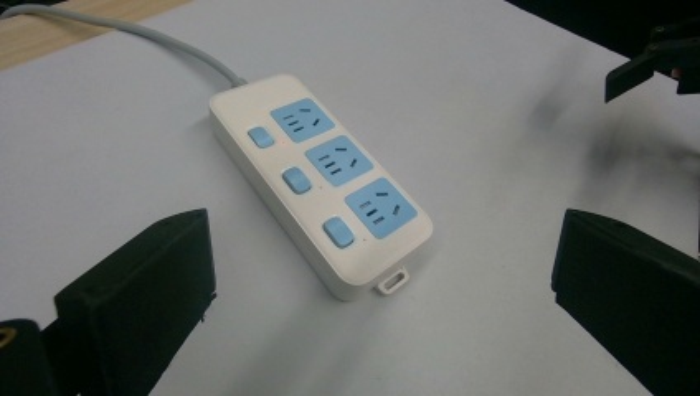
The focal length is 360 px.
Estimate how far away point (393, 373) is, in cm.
19.4
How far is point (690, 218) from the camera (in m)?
0.309
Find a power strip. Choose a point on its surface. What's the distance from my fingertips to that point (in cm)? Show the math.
Where the fingertips would meet: pixel (380, 222), depth ≈ 11.4 cm
Power strip: pixel (355, 225), depth ≈ 20.8 cm
Forward = object depth − fingertip depth = 20.8 − 11.4 = 9.4 cm
Right of the fingertips ≈ -0.6 cm
Down from the fingertips ≈ 0.8 cm
Total distance = √(forward² + right² + down²) = √(9.4² + (-0.6)² + 0.8²) = 9.5 cm
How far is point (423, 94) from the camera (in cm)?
33.6
